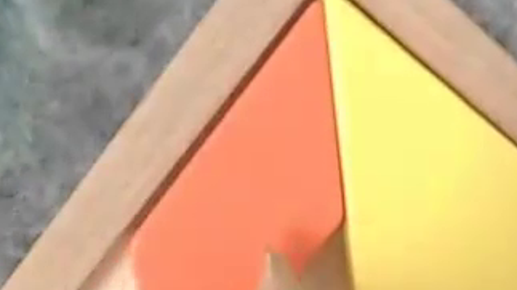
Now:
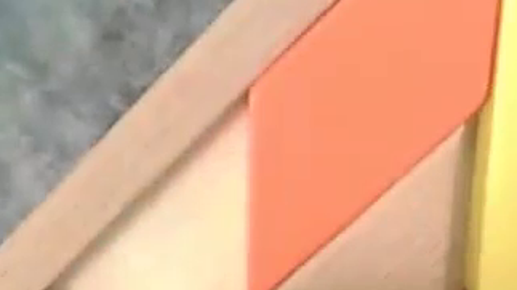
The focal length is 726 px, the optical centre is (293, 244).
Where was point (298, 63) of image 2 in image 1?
[170, 199]
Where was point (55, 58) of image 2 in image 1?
out of view
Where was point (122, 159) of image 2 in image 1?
out of view
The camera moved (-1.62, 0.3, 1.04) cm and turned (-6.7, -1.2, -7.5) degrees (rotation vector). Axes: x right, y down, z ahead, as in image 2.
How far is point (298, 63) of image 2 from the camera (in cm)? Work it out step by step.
Match in image 1: (170, 199)
Lens distortion: small
Without the rotation = (170, 199) rotated by (6.7, 1.2, 7.5) degrees = (196, 98)
Shift in x = 196 - 298 = -102 px
Pixels from centre = 196 - 293 = -97 px
Depth = (focal length × move right - pixels from centre × move ahead) / shift = (726 × (-1.62) - (-97) × 1.04) / (-102) = (-1176.12 - (-100.88)) / (-102) = -1075.24 / (-102) = 10.5 cm
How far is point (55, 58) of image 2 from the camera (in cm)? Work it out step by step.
Match in image 1: out of view, so can't triangulate
Estimated depth ≈ 11.3 cm
